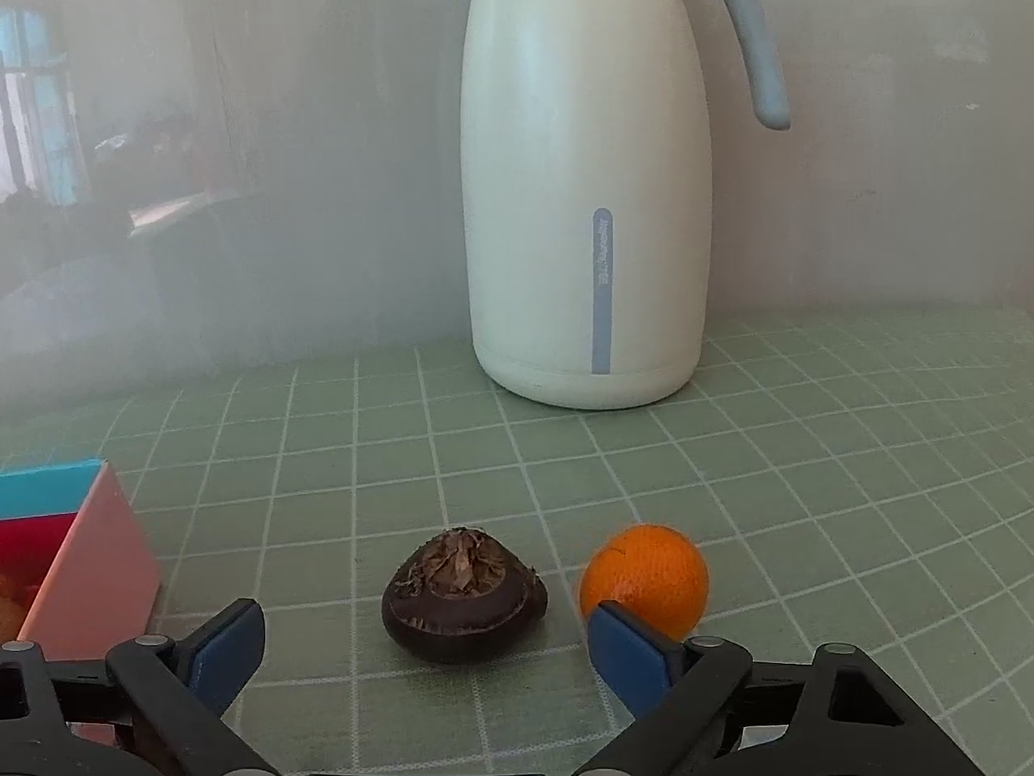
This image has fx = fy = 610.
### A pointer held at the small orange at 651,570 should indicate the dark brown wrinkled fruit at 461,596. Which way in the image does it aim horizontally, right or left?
Left

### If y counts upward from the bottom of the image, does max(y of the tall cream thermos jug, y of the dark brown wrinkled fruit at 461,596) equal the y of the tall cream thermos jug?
Yes

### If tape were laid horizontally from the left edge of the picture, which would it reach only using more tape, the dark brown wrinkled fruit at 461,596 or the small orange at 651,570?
The small orange

